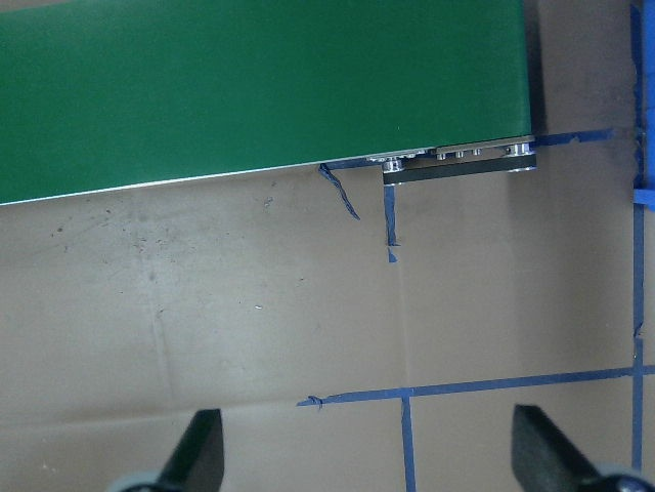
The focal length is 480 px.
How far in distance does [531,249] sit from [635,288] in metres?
0.112

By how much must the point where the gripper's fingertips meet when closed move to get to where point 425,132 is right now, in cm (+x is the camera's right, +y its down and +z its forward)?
(6.5, -14.9, 22.3)

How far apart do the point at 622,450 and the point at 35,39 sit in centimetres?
67.8

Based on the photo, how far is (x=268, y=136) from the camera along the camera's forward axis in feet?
1.271

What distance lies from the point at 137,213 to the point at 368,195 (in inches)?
9.04

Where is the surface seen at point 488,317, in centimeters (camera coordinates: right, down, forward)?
(16.0, 7.2, 48.0)

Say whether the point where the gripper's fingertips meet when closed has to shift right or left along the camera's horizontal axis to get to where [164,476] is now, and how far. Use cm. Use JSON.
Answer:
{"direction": "left", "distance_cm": 5.1}

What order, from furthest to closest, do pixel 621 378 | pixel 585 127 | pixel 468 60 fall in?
pixel 621 378, pixel 585 127, pixel 468 60

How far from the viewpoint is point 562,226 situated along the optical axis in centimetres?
46.4

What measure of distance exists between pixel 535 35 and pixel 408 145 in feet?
0.579

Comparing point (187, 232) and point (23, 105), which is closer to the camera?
point (23, 105)

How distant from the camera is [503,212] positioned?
46.3 cm

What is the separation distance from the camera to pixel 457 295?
18.80 inches

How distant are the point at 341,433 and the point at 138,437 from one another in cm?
21.8

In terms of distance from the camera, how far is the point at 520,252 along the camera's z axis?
46.9 centimetres

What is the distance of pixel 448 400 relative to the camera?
1.623 feet

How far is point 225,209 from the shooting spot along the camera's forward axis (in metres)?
0.470

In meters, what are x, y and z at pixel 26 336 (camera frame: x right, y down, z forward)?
(-0.317, 0.095, 0.496)

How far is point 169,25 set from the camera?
14.90 inches

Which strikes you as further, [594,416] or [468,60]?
[594,416]

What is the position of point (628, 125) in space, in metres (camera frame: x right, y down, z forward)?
(0.282, -0.114, 0.447)

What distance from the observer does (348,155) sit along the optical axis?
386 millimetres

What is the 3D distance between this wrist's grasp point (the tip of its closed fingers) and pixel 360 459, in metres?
0.387

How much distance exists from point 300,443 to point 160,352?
0.176 meters

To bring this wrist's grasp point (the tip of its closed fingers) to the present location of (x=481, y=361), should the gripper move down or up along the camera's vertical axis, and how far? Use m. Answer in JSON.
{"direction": "down", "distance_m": 0.060}

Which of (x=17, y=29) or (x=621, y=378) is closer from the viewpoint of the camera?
(x=17, y=29)

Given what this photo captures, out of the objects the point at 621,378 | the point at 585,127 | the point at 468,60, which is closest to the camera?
the point at 468,60
